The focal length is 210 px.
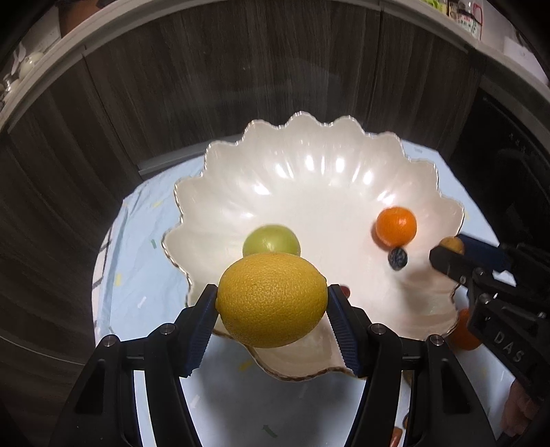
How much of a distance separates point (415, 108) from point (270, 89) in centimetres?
41.3

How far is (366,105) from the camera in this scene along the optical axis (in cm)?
40.7

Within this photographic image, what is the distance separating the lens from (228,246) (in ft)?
0.671

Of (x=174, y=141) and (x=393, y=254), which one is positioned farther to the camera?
(x=174, y=141)

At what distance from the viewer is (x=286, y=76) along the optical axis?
0.334 metres

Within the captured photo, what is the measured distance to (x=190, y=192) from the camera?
19.0cm

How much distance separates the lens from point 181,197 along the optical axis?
181mm

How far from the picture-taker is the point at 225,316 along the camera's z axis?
9.2cm

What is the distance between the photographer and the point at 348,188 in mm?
250

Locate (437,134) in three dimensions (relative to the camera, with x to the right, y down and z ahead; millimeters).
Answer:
(556, -335, 489)

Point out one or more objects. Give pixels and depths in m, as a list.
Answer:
- dark blueberry (398, 258): 0.179 m
- big yellow lemon (272, 299): 0.088 m

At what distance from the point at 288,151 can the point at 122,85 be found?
1.179ft

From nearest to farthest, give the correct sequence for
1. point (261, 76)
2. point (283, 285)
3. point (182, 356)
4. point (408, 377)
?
point (182, 356)
point (283, 285)
point (408, 377)
point (261, 76)

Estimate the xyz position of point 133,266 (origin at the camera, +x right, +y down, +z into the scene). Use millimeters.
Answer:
(-164, 39, 208)

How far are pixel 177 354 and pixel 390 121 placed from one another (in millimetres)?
634

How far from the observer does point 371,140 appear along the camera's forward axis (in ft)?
0.758

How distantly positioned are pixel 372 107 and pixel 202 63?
0.399 metres

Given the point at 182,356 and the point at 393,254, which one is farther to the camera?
the point at 393,254
